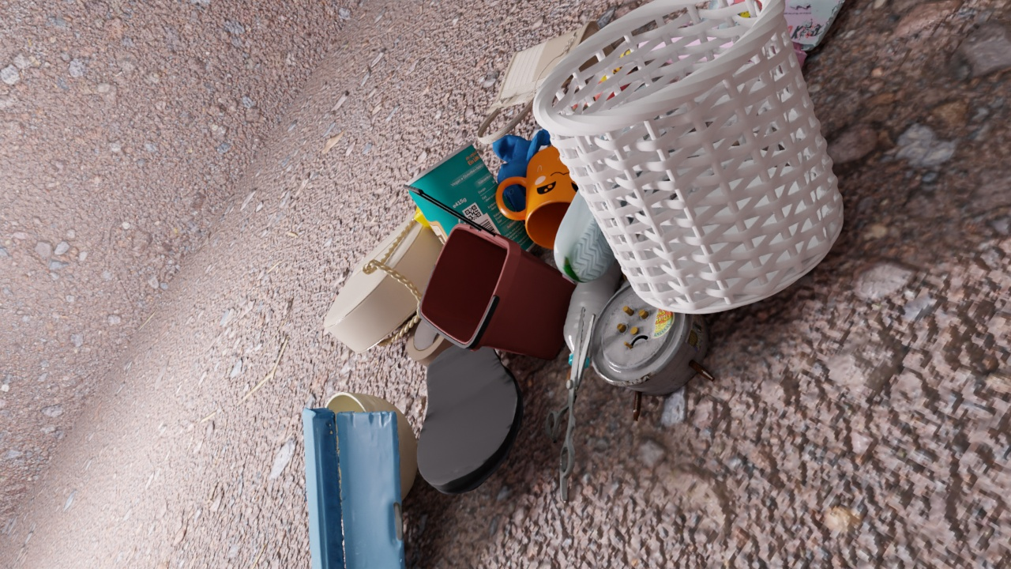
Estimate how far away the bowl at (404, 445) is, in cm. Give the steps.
Edges: (337, 392), (413, 485)
Real size across the view: about 13.8 cm
Apparent size = sqrt((413 - 337)^2 + (485 - 392)^2) = 120 px
Focal length: about 720 px
Distance from the camera = focal length * real size / apparent size = 720 * 13.8 / 120 = 82.8 cm
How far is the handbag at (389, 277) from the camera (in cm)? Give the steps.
Edges: (428, 225), (344, 344)
Real size across the view: about 20.8 cm
Apparent size = sqrt((428 - 344)^2 + (344 - 225)^2) = 146 px
Distance from the camera = focal length * real size / apparent size = 720 * 20.8 / 146 = 102.6 cm
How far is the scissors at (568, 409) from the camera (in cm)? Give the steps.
Edges: (589, 313), (561, 499)
Real size across the view: about 16.9 cm
Apparent size = sqrt((589 - 561)^2 + (499 - 313)^2) = 188 px
Distance from the camera = focal length * real size / apparent size = 720 * 16.9 / 188 = 64.7 cm
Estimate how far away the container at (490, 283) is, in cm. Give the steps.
Edges: (407, 186), (554, 358)
Real size across the view: about 23.4 cm
Apparent size = sqrt((554 - 407)^2 + (358 - 186)^2) = 226 px
Distance from the camera = focal length * real size / apparent size = 720 * 23.4 / 226 = 74.5 cm
